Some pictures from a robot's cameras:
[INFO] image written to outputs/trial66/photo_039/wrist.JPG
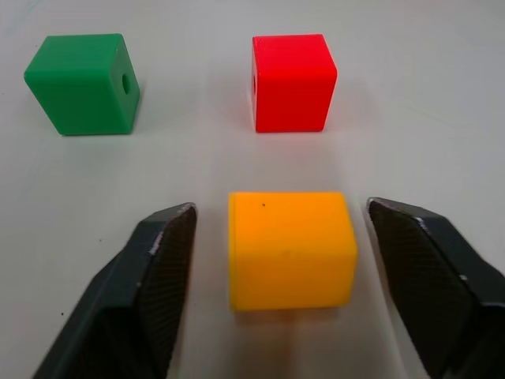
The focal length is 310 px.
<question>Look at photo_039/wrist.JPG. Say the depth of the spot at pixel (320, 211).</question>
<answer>Around 8.3 cm</answer>
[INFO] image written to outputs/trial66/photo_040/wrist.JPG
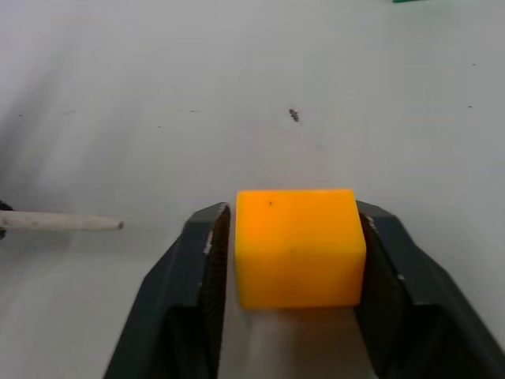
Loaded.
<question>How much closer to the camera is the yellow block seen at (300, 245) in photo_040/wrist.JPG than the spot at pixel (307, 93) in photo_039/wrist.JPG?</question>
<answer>4.8 cm</answer>
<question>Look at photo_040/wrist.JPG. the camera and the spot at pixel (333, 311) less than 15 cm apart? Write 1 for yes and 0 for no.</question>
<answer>1</answer>
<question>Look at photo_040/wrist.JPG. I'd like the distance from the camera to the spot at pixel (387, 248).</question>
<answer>Around 6.5 cm</answer>
